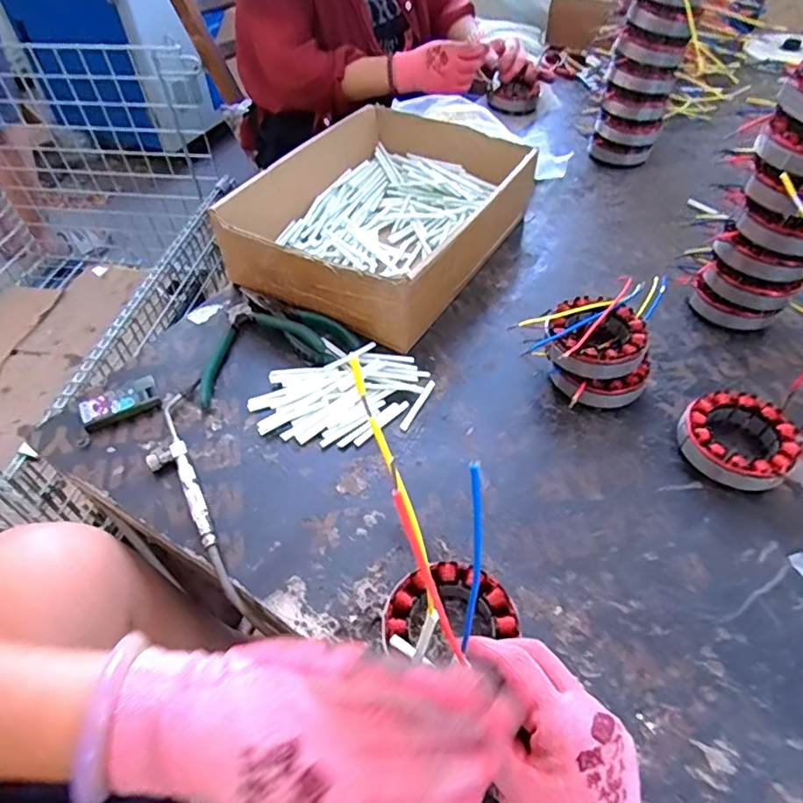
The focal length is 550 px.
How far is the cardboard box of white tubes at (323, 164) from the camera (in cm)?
64.7
